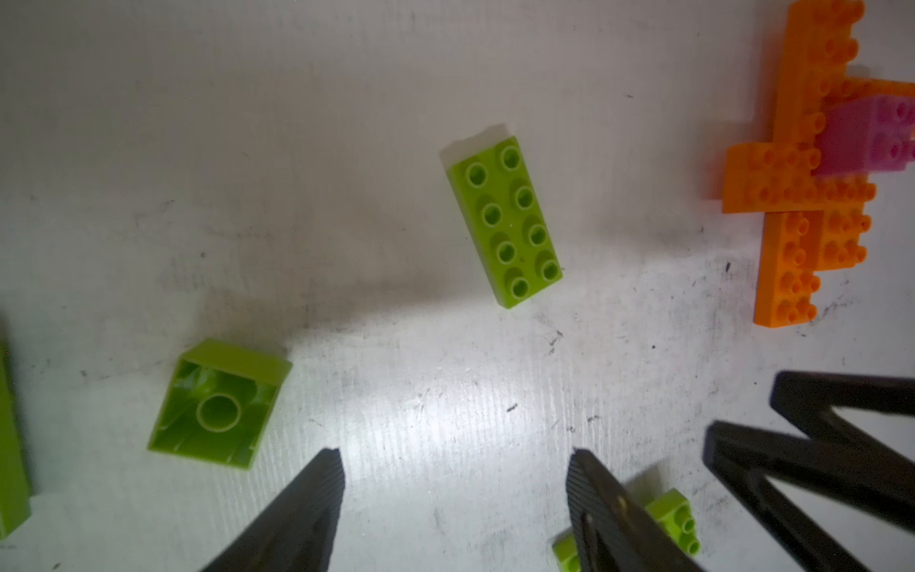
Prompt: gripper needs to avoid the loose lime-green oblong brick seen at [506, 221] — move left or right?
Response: Left.

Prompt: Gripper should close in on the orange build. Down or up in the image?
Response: Up.

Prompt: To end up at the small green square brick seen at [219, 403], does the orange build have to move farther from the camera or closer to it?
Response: Closer.

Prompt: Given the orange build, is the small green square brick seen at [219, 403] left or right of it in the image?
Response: Left.

